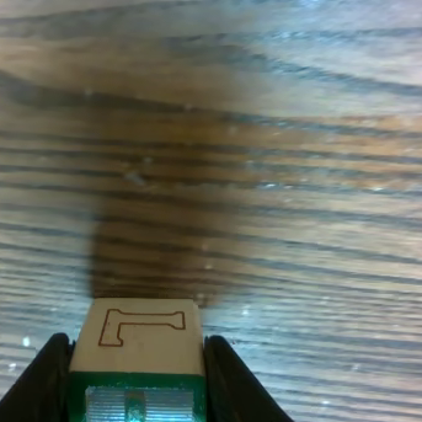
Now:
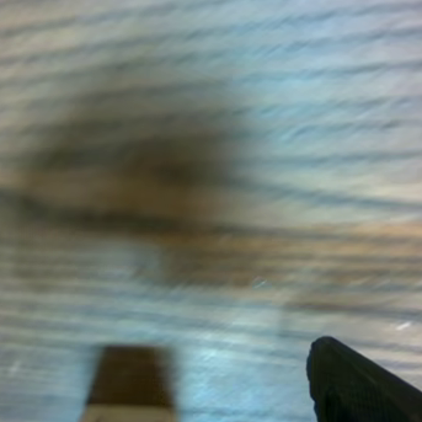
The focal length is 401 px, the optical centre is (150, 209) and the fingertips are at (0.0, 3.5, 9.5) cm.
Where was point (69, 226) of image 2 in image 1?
[52, 113]
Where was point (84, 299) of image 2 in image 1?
[69, 198]
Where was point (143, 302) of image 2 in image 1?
[136, 203]
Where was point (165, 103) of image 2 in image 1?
out of view
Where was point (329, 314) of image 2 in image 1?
[346, 221]
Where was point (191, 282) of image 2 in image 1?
[192, 181]
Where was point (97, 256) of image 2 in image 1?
[85, 148]
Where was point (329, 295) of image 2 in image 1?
[349, 199]
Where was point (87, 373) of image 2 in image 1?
[77, 280]
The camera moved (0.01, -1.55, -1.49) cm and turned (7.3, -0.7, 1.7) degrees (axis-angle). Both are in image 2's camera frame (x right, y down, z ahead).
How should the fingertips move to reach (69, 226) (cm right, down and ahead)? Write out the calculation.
In image 1: (52, 113)
Lens distortion: small
With the camera's turn undone = (52, 113) rotated by (-7.3, 0.7, -1.7) degrees = (57, 169)
Shift in y = 169 - 226 = -57 px
Pixels from centre = 169 - 209 = -40 px
Depth = (focal length * move down - pixels from centre * move ahead) / shift = (401 * (-1.55) - (-40) * (-1.49)) / (-57) = (-621.55 - 59.6) / (-57) = -681.15 / (-57) = 11.9 cm
Right of the camera = (x - centre x) * depth / focal length = (69 - 150) * 11.9 / 401 = -2.4 cm
Down from the camera = (y - centre y) * depth / focal length = (226 - 209) * 11.9 / 401 = 0.5 cm
From the fingertips = (right, down, depth) - fingertips = (-2.4, 0.5, 11.9) - (0.0, 3.5, 9.5) = (-2.4, -3.0, 2.4) cm
Between the fingers? no
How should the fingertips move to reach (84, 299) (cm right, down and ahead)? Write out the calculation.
In image 1: (69, 198)
Lens distortion: small
With the camera's turn undone = (69, 198) rotated by (-7.3, 0.7, -1.7) degrees = (74, 252)
Shift in y = 252 - 299 = -47 px
Pixels from centre = 252 - 209 = 43 px
Depth = (focal length * move down - pixels from centre * move ahead) / shift = (401 * (-1.55) - 43 * (-1.49)) / (-47) = (-621.55 - (-64.07)) / (-47) = -557.48 / (-47) = 11.9 cm
Right of the camera = (x - centre x) * depth / focal length = (84 - 150) * 11.9 / 401 = -2.0 cm
Down from the camera = (y - centre y) * depth / focal length = (299 - 209) * 11.9 / 401 = 2.7 cm
From the fingertips = (right, down, depth) - fingertips = (-2.0, 2.7, 11.9) - (0.0, 3.5, 9.5) = (-2.0, -0.8, 2.4) cm
Between the fingers? no
